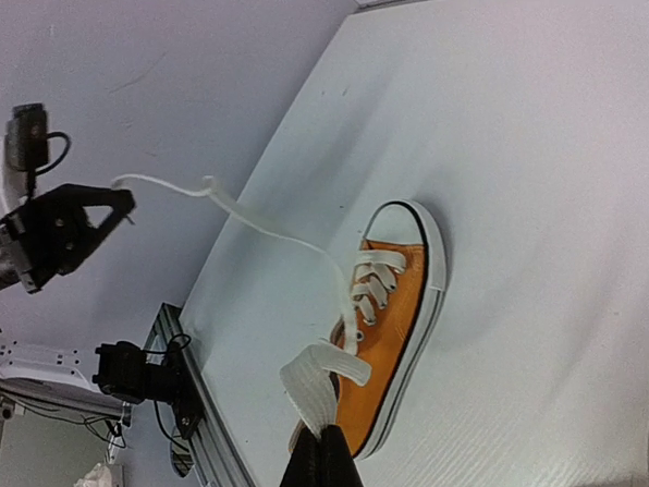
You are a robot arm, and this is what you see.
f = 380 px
[request] What's the depth to the spot at pixel (x=145, y=40)?
[reply] Roughly 523 mm.
[request] What distance is the spot at pixel (x=456, y=59) from the camera at?
[reply] Looks like 402 mm.
[request] What's the difference between how far the spot at pixel (x=192, y=186) is and how far the spot at pixel (x=29, y=77) is from the camera?
[reply] Depth difference is 219 mm.
[request] How far from the spot at pixel (x=192, y=186) is the spot at pixel (x=29, y=77)?
[reply] About 364 mm.
[request] Depth estimate for the spot at pixel (x=301, y=469), please.
[reply] Looks like 71 mm.
